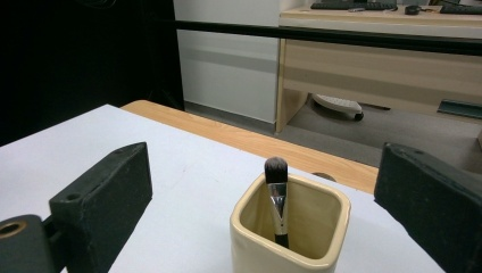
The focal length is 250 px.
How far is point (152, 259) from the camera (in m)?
0.272
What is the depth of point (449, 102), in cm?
110.1
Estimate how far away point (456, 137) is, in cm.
159.1
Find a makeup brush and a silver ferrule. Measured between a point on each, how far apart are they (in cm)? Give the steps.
Makeup brush: at (275, 165), depth ≈ 22.0 cm
Silver ferrule: at (276, 188), depth ≈ 22.0 cm
Gap in the image plane ≈ 2.0 cm
Depth gap = 22.0 − 22.0 = 0.0 cm
Total distance = √(gap in the image plane² + depth gap²) = √(2.0² + 0.0²) = 2.0 cm
